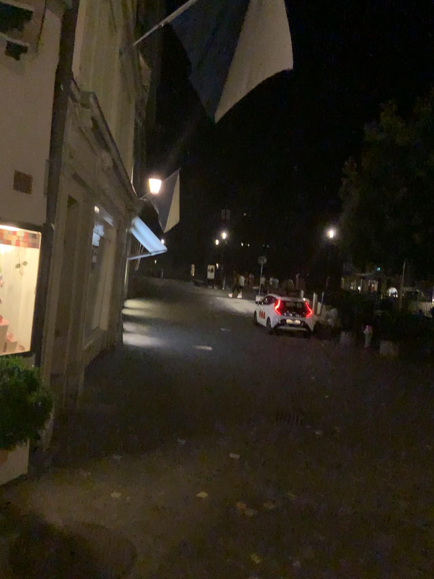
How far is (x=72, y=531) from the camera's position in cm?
297

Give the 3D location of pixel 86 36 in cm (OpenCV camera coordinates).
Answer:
(-124, -234, 457)

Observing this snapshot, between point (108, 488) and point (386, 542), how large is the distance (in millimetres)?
2025

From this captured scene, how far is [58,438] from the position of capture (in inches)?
182

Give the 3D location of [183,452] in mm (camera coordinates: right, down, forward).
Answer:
(-318, 1626, 4625)

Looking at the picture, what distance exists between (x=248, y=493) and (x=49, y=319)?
7.39 feet

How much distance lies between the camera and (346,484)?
13.8ft

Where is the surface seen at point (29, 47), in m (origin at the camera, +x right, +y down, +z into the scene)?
(-1.27, -1.61, 3.28)

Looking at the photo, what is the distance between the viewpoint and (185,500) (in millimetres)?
3602

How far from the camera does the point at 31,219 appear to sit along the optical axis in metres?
3.60

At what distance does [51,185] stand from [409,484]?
4038mm

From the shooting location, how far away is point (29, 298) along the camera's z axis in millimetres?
3727

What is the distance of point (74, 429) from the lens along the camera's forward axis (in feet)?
16.2

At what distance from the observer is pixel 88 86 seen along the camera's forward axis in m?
4.65

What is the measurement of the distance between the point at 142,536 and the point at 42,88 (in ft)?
10.5

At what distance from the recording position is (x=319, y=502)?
12.5ft
